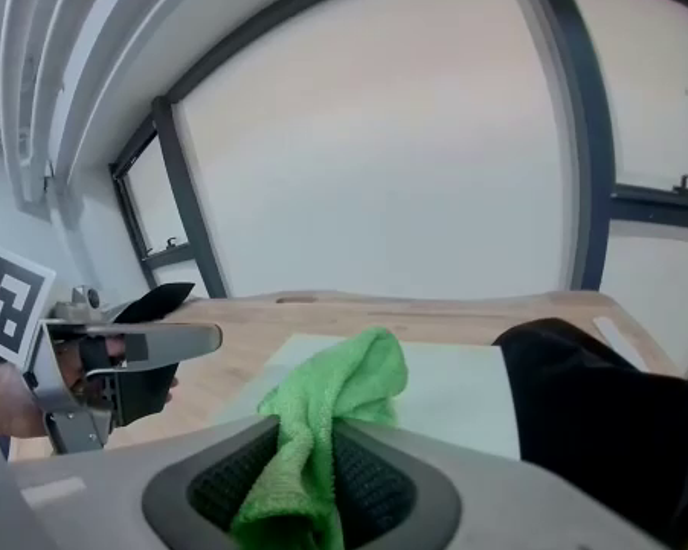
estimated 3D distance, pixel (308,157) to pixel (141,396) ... 881 millimetres
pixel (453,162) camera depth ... 669 millimetres
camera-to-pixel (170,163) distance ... 970 millimetres
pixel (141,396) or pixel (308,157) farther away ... pixel (308,157)
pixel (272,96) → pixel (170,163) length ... 668 millimetres
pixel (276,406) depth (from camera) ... 91 millimetres
